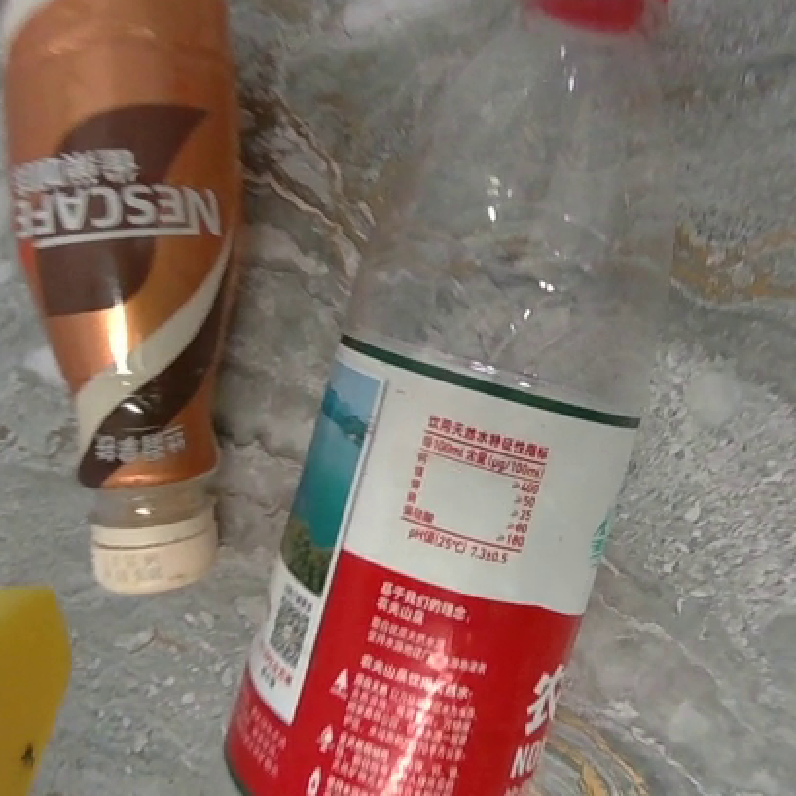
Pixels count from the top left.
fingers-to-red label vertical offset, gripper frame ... 1.7 in down.
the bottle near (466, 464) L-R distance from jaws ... 0.2 in right.
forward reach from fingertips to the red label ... 1.0 in.
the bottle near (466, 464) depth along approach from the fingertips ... 1.6 in.
